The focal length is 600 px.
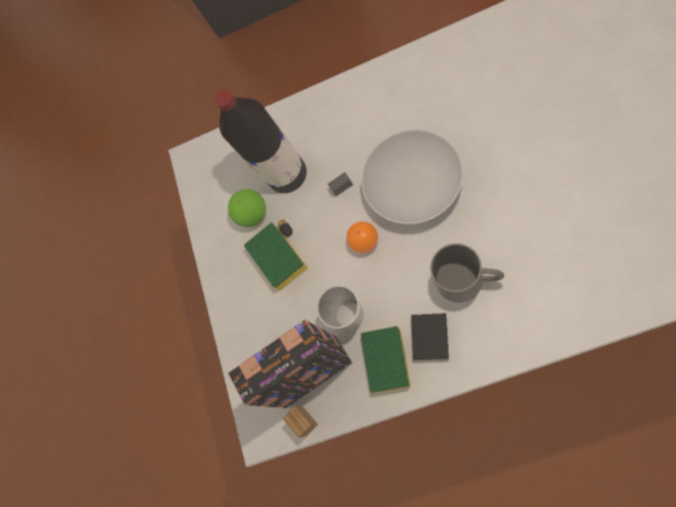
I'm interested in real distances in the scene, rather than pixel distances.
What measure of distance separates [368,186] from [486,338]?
35.5 centimetres

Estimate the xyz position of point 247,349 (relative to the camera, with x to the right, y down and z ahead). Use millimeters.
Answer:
(-175, 187, 1156)

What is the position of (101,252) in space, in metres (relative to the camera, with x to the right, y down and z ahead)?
(-0.920, -0.002, 2.300)

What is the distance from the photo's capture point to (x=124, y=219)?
7.593 feet

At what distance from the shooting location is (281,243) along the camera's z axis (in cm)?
116.1

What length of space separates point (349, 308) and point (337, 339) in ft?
0.206

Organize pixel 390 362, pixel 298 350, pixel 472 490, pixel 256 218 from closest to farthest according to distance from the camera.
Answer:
pixel 298 350 → pixel 390 362 → pixel 256 218 → pixel 472 490

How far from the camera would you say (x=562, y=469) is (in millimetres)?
1714

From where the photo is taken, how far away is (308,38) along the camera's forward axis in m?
2.326

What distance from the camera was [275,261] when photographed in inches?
45.45

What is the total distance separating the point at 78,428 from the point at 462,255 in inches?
66.13

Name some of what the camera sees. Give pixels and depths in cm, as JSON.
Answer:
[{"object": "cup", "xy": [340, 308], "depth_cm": 112.8}, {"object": "block", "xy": [300, 421], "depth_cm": 104.5}, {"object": "sponge", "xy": [385, 359], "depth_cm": 105.8}, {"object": "box", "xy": [430, 336], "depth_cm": 105.6}]

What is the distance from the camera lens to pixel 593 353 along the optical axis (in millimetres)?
1775

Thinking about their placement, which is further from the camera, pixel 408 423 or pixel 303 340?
pixel 408 423

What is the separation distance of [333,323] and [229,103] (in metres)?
0.423

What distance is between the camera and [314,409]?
3.585ft

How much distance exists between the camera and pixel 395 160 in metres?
1.171

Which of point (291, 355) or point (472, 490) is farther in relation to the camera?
point (472, 490)
